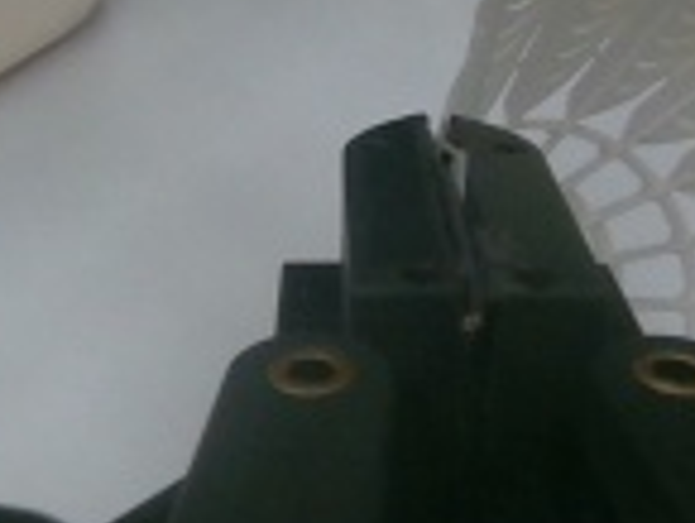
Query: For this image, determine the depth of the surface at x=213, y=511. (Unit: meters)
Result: 0.061 meters
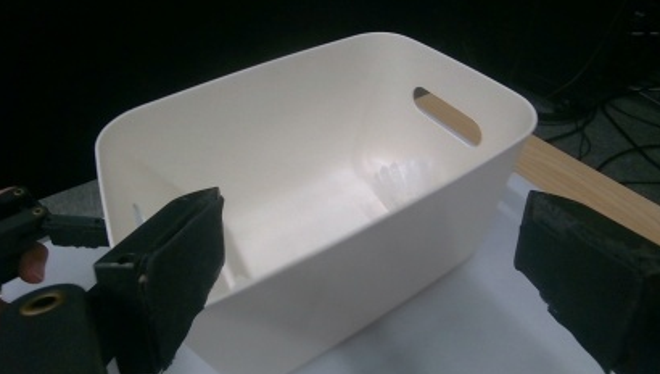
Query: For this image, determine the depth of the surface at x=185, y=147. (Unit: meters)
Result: 0.290 meters
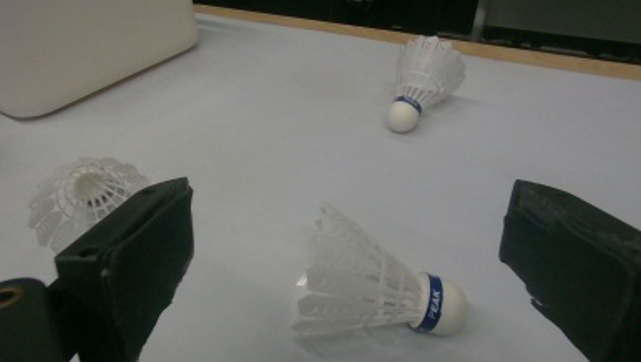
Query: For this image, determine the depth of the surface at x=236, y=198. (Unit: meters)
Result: 0.256 meters
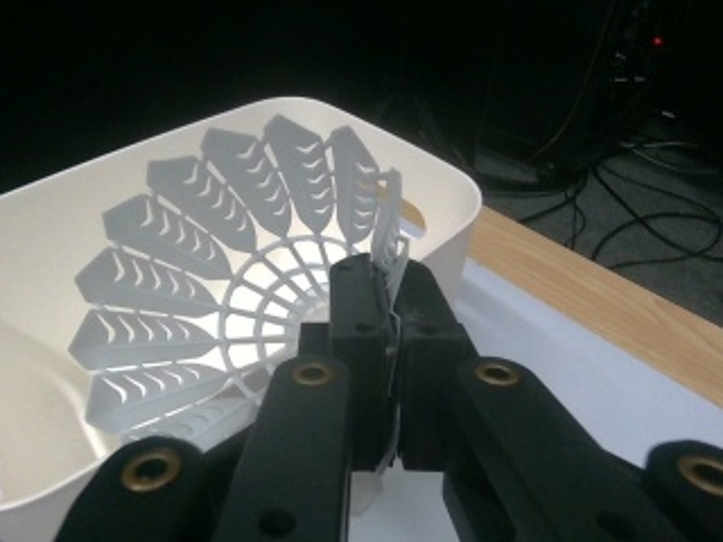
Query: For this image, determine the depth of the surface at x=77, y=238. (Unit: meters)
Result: 0.286 meters
